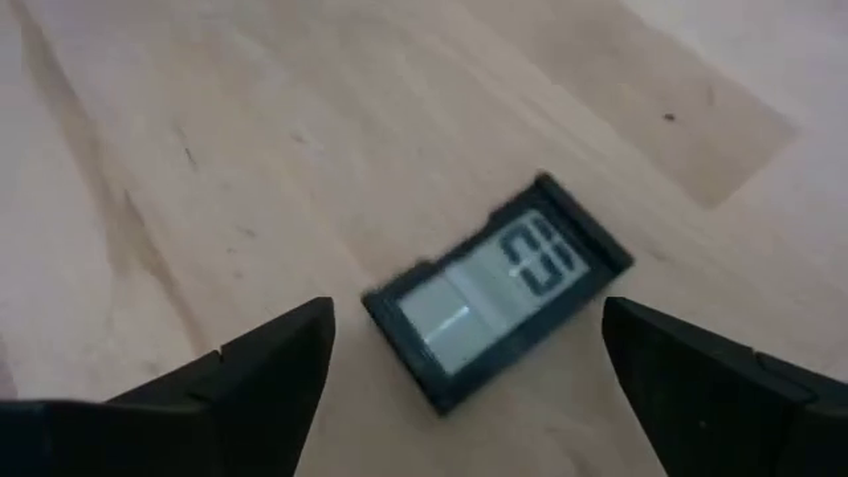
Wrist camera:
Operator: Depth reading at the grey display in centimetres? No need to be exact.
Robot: 11
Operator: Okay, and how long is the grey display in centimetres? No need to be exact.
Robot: 6
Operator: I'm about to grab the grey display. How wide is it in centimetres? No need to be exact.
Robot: 3
